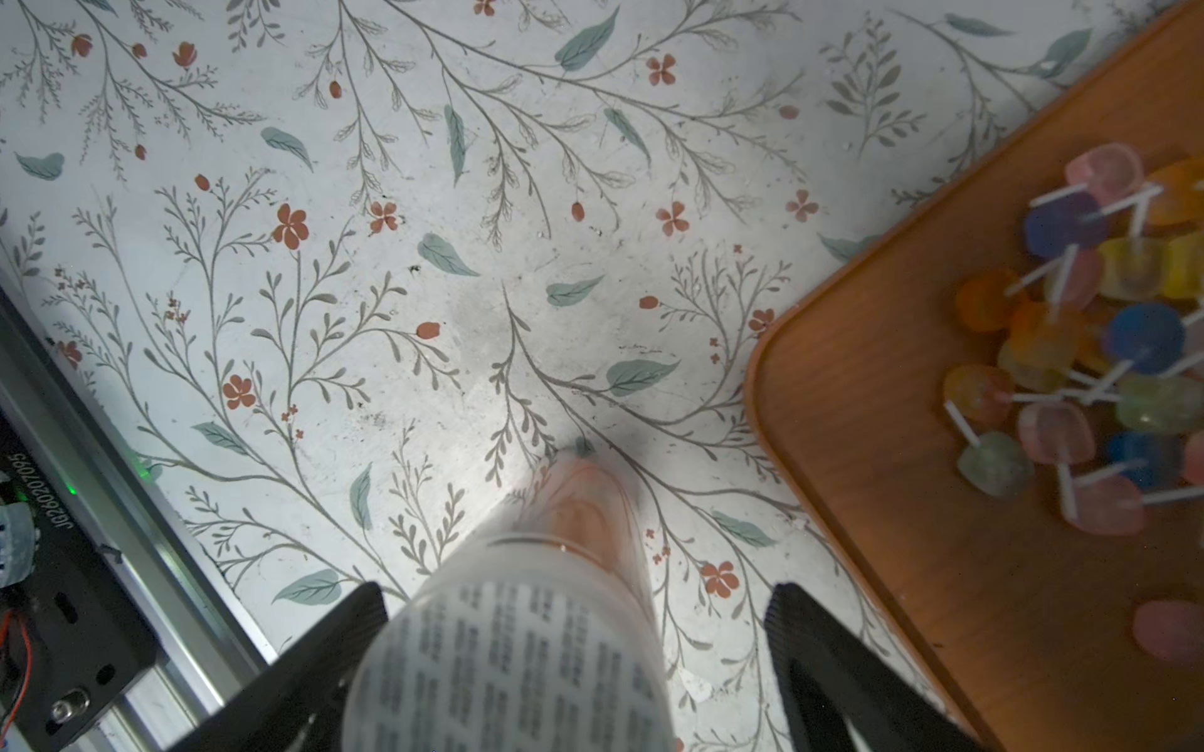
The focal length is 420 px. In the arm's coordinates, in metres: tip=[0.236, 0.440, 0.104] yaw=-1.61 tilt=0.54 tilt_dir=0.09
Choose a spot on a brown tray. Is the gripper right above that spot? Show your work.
Brown tray: at (1009, 596)
Going straight down, the gripper lands at: (600, 509)
Error right in the picture ≈ 0.164 m
Error up in the picture ≈ -0.027 m
Picture right, in the arm's axes = (cos(yaw), sin(yaw)) = (cos(-1.61), sin(-1.61)) = (-0.039, -0.999)
Picture up, in the arm's axes = (-sin(yaw), cos(yaw)) = (0.999, -0.039)
Move = error right × picture right + error up × picture up = 0.164 × (-0.039, -0.999) + (-0.027) × (0.999, -0.039) = (-0.033, -0.163) m
New position = tip + move = (0.236, 0.440) + (-0.033, -0.163) = (0.203, 0.277) m
Length of the move = √((-0.033)² + (-0.163)²) = 0.166 m
Lined up (within 0.02 m)? 0.166 ≥ 0.02, so no
